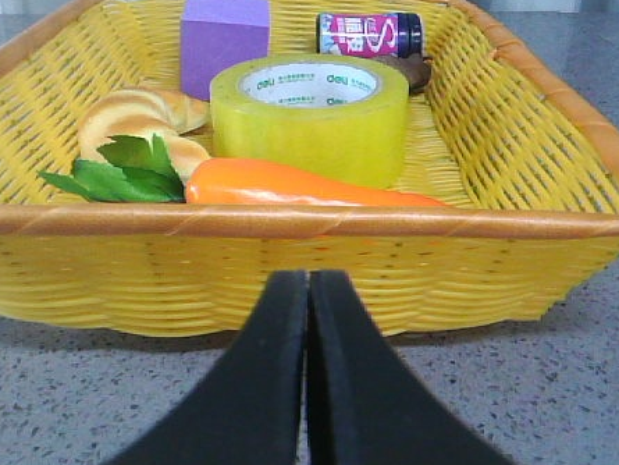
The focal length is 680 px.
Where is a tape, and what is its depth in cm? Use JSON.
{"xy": [309, 119], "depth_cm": 33.1}
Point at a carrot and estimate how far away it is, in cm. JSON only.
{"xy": [312, 188], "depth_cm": 30.3}
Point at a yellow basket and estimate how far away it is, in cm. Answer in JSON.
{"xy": [520, 102], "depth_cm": 36.3}
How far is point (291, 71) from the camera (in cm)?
41.8
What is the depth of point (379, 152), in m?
0.351
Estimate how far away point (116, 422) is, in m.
0.240
